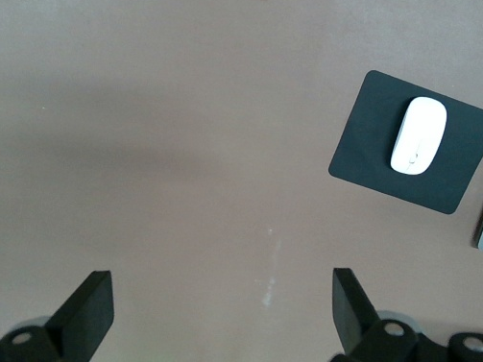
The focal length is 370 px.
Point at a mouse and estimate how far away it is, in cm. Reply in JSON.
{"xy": [417, 135], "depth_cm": 51.6}
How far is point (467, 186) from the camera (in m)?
0.550
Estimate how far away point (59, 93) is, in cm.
52.4
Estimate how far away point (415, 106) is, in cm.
50.9
